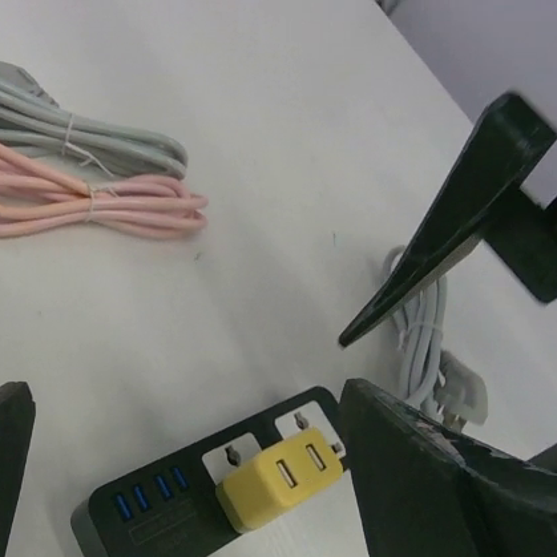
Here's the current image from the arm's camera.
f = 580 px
- Sweeping a vertical line from the image's left edge toward its right, would it reach the yellow USB charger plug at (291, 471) before the black plastic power strip at (150, 524)?
= no
- Working right-to-left across the frame, which of the yellow USB charger plug at (291, 471) and the black plastic power strip at (150, 524) gets handled last, the black plastic power strip at (150, 524) or the yellow USB charger plug at (291, 471)?
= the black plastic power strip
